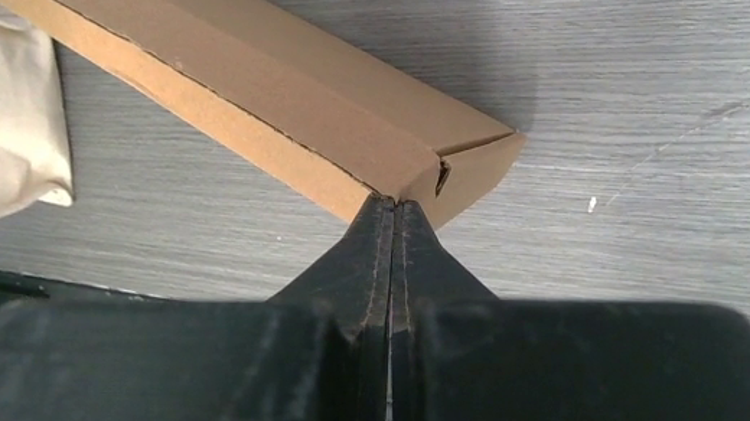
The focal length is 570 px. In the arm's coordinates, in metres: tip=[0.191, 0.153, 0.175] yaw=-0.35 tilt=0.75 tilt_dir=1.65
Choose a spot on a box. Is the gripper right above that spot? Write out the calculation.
Box: pixel (316, 111)
Where the gripper would land: (434, 180)
Offset right in the picture ≈ -0.036 m
Offset up in the picture ≈ 0.022 m
Picture right, in the arm's axes = (cos(yaw), sin(yaw)) = (cos(-0.35), sin(-0.35)) = (0.939, -0.343)
Picture up, in the arm's axes = (-sin(yaw), cos(yaw)) = (0.343, 0.939)
Move = offset right · picture right + offset up · picture up = -0.036 · (0.939, -0.343) + 0.022 · (0.343, 0.939) = (-0.026, 0.033) m
Target = tip + move = (0.191, 0.153) + (-0.026, 0.033) = (0.165, 0.186) m
Length of the move = √((-0.026)² + 0.033²) = 0.042 m
Lined up (within 0.02 m)? 0.042 ≥ 0.02, so no
